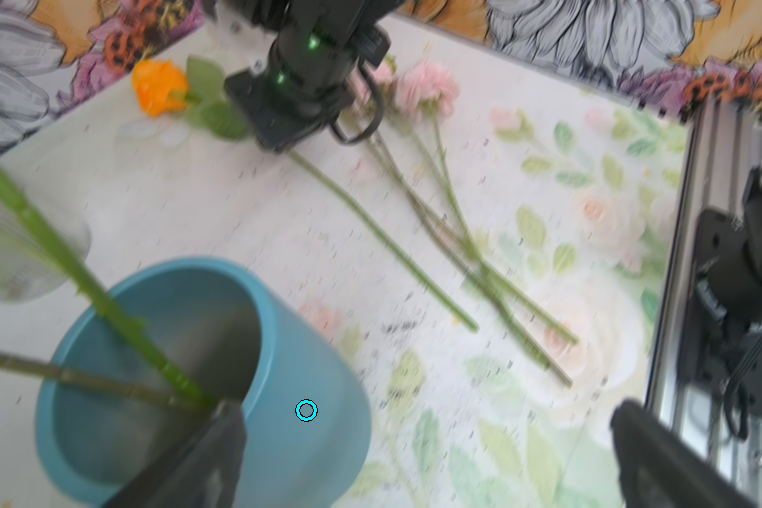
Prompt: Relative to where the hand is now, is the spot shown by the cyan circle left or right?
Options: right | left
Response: left

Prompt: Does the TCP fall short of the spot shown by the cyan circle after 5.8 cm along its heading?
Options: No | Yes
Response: No

